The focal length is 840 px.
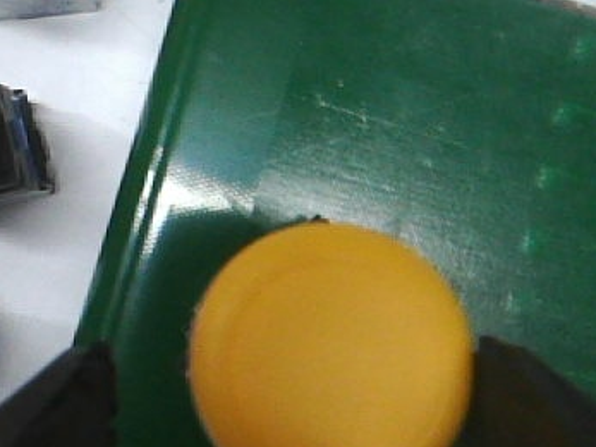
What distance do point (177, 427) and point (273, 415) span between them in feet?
0.225

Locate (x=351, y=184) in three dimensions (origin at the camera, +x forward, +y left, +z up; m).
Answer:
(0.189, -0.012, 0.009)

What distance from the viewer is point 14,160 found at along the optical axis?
21.6 centimetres

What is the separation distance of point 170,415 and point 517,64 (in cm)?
11.0

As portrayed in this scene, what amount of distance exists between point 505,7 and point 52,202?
0.141m

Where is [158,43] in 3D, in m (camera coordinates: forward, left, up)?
(0.255, 0.042, 0.055)

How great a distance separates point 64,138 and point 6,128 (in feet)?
0.135

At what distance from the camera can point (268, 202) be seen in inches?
7.36

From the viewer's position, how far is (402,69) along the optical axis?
7.48 inches

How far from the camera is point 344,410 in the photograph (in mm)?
122

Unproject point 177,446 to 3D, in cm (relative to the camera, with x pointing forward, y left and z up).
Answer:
(18.3, 2.6, -4.8)

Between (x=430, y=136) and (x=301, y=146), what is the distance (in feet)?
0.096

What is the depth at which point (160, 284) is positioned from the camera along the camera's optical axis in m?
0.184

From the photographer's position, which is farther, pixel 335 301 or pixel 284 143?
pixel 284 143

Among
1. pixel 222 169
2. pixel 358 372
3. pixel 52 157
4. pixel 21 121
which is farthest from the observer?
pixel 52 157

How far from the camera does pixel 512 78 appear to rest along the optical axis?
0.192 meters

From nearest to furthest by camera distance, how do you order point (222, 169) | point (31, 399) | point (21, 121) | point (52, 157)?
point (31, 399)
point (222, 169)
point (21, 121)
point (52, 157)

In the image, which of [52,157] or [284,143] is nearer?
[284,143]

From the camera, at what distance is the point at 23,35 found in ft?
0.827

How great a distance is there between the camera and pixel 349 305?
12.3 centimetres

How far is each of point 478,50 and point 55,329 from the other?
14.6 cm

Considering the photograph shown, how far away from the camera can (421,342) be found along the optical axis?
0.123 m

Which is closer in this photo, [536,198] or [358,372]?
[358,372]
